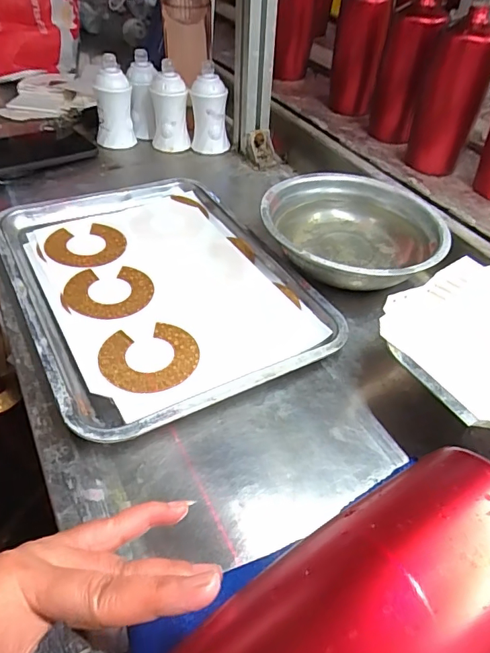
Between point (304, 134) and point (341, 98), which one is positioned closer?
point (304, 134)

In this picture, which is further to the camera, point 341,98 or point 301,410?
point 341,98

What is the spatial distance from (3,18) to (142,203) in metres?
0.628

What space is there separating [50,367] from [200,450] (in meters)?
0.137

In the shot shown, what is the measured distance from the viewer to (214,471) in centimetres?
33.4

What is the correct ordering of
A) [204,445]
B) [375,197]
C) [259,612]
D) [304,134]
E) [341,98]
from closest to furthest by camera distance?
[259,612] < [204,445] < [375,197] < [304,134] < [341,98]

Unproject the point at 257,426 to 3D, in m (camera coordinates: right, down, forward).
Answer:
(0.010, 0.079, 0.366)

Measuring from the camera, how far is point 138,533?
249mm

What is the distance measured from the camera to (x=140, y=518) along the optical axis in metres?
0.251

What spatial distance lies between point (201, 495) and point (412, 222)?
399 millimetres

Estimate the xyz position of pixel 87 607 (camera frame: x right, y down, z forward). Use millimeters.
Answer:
(-65, 116, 191)

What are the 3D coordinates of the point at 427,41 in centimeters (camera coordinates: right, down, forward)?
(25.4, -39.5, 64.3)

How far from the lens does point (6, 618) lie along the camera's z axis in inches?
7.24

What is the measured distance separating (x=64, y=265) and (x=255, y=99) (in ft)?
1.245

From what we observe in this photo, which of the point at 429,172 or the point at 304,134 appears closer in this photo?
the point at 429,172

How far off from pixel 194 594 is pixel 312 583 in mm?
49

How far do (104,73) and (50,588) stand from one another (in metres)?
0.681

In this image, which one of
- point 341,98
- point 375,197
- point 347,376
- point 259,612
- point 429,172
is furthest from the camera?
point 341,98

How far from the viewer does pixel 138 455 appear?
339 mm

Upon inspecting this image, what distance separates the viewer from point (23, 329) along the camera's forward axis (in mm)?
410

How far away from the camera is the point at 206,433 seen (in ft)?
1.170

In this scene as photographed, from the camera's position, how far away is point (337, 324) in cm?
43.1

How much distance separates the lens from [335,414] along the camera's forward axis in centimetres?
38.3
